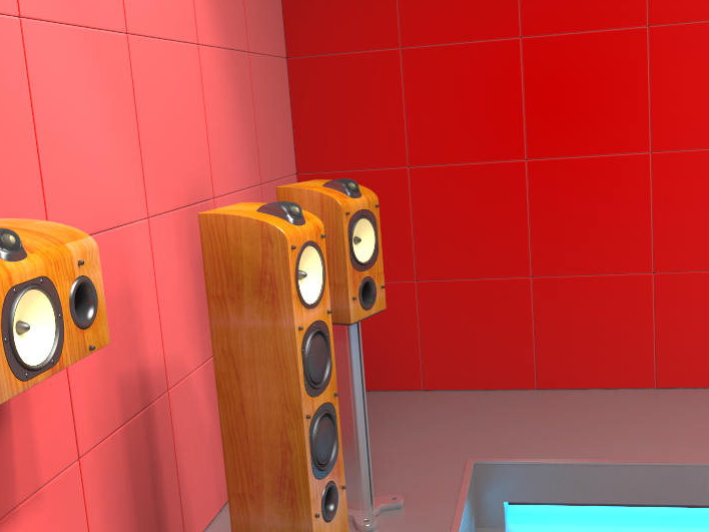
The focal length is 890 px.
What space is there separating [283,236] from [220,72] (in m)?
1.24

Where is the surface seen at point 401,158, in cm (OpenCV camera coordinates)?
(20, -46, 381)

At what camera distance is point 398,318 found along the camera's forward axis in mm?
3938

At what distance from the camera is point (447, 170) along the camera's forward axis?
3.77 metres

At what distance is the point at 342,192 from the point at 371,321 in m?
1.45

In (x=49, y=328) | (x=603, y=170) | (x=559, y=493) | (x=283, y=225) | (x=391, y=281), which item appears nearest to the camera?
(x=49, y=328)

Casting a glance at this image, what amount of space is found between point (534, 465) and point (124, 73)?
6.16 ft

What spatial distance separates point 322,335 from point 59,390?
24.5 inches

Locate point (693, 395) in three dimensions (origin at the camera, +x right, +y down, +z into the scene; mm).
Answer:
(1398, 533, 3638)

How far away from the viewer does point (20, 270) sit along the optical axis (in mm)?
1491

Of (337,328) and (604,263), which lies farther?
(604,263)

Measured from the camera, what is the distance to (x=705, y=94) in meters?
3.50

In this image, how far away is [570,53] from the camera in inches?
141

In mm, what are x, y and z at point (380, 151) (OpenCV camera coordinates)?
(110, -492, 3821)

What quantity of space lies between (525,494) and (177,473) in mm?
1248

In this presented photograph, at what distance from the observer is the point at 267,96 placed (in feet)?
11.7

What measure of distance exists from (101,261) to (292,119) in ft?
5.94

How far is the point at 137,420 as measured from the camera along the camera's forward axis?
7.78ft

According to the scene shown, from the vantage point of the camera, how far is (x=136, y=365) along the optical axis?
238 centimetres

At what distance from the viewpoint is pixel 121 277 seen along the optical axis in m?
2.31

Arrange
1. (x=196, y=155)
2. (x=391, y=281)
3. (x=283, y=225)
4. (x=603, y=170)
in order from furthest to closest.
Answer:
(x=391, y=281), (x=603, y=170), (x=196, y=155), (x=283, y=225)

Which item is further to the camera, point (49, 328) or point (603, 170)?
point (603, 170)

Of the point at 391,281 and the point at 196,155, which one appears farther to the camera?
the point at 391,281
